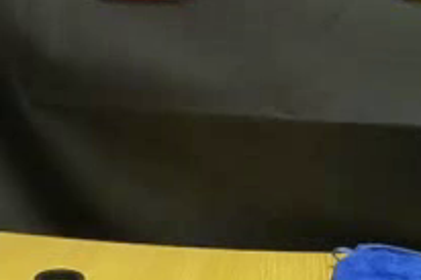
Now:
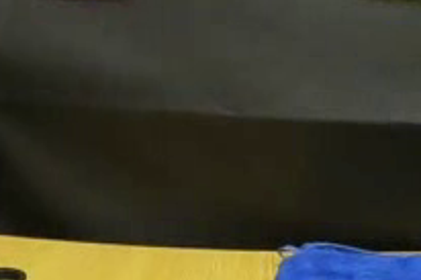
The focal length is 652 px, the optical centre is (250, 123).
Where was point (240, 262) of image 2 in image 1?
[296, 264]
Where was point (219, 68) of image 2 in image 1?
[275, 72]
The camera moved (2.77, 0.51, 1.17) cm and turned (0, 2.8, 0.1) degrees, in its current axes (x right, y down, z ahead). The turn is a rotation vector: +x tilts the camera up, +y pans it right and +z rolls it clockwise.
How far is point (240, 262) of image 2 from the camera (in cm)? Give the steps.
Match in image 1: (296, 264)
Lens distortion: too large to triangulate
Depth ≈ 73.5 cm
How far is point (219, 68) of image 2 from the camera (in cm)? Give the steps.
Match in image 1: (275, 72)
Lens distortion: too large to triangulate
Depth ≈ 75.0 cm
